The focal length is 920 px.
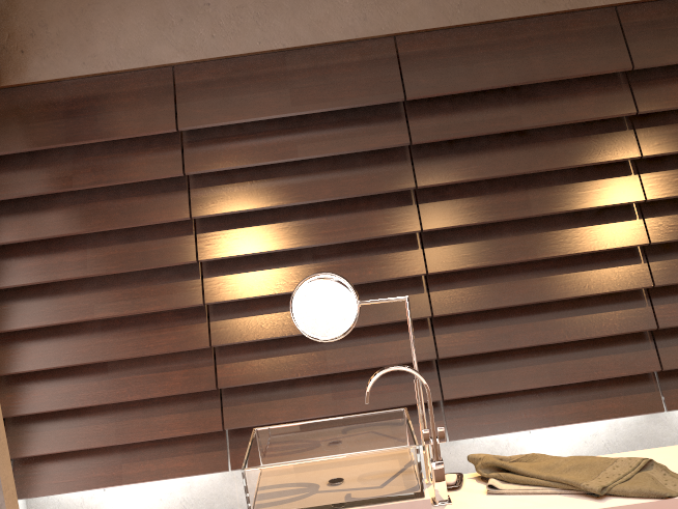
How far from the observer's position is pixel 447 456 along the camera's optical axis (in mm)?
4263

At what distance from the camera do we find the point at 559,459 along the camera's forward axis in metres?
2.31

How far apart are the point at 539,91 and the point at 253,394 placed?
72.4 inches

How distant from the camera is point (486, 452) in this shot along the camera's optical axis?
4.26m

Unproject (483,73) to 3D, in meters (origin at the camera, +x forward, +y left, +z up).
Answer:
(3.96, -0.62, 0.78)

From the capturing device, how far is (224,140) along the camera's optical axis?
401 cm

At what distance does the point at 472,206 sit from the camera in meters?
4.02

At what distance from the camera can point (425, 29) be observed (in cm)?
400

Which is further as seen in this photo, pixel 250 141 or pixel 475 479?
pixel 250 141

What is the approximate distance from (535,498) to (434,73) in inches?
88.2

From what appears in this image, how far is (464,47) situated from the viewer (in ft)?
13.2

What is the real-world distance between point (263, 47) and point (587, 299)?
71.3 inches

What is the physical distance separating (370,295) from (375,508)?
6.66 ft

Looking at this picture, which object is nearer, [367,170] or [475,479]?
[475,479]

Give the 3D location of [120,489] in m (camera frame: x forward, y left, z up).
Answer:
(4.26, 1.02, -1.10)

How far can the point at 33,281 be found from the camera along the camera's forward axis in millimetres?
3992

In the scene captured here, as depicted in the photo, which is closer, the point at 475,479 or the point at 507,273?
the point at 475,479

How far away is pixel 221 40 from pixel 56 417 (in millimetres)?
1822

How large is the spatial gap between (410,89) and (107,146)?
1337mm

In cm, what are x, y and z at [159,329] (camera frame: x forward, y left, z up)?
(407, 80, -33)

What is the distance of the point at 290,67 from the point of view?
403 centimetres
